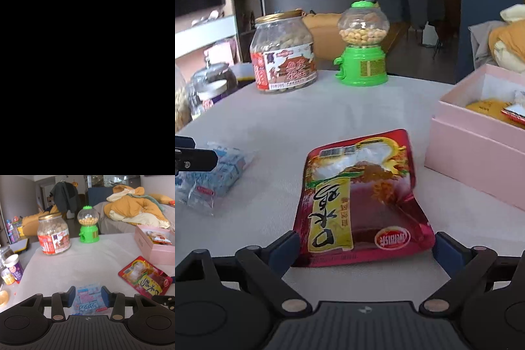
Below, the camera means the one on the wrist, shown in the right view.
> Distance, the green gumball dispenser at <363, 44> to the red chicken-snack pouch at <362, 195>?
That's roughly 29.3 centimetres.
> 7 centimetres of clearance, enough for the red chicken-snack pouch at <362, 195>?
no
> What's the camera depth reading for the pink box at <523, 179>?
About 15.9 centimetres.
